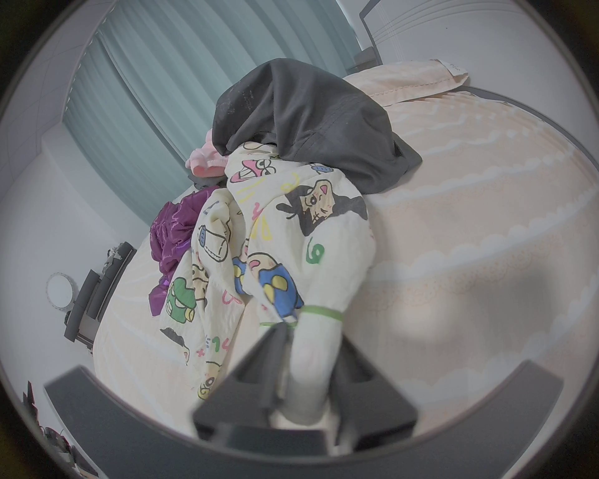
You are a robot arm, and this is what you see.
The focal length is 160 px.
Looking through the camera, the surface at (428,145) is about 16 centimetres away.
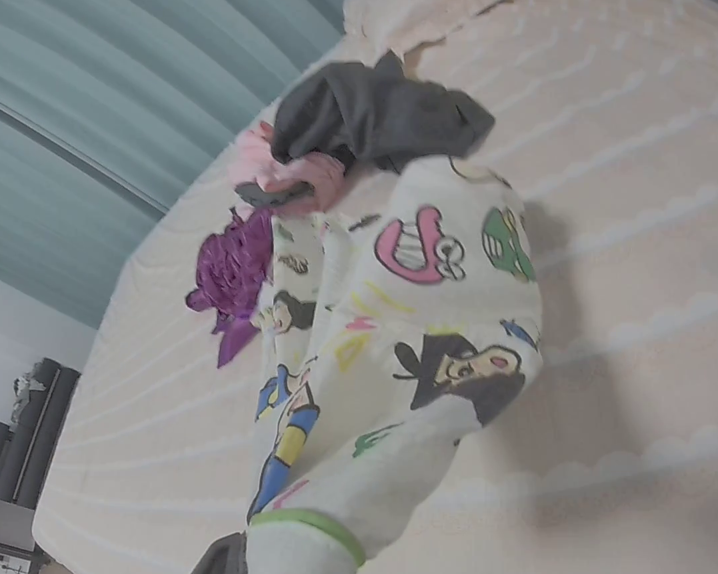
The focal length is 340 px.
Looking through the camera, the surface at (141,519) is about 36 centimetres away.
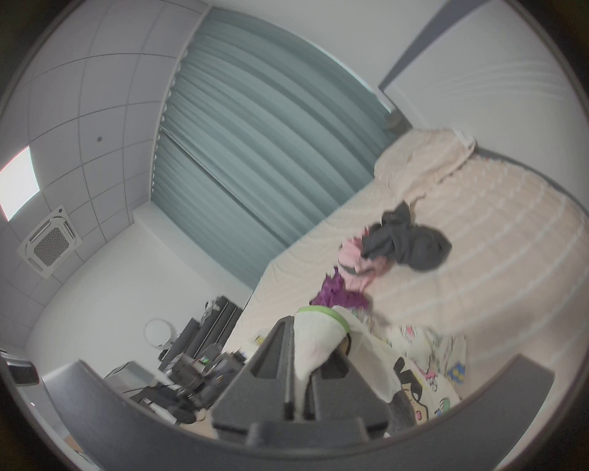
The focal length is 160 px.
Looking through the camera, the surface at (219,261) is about 279 centimetres away.
